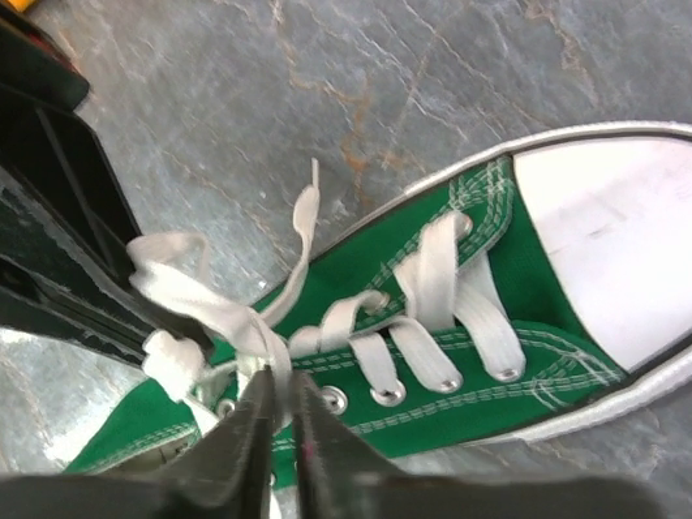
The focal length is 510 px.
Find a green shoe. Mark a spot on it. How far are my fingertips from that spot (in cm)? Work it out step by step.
Where the fingertips would meet: at (283, 385), depth ~ 14.9 cm
Green shoe: at (521, 299), depth ~ 14.3 cm
Ahead = object depth - fingertip depth = 14.3 - 14.9 = -0.6 cm
Right of the fingertips ~ 6.7 cm
Down from the fingertips ~ -2.5 cm
Total distance = sqrt(ahead**2 + right**2 + down**2) = sqrt((-0.6)**2 + 6.7**2 + (-2.5)**2) = 7.2 cm
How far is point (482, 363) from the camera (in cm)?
14.2
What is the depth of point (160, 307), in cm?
13.4
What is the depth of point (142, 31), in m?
0.27
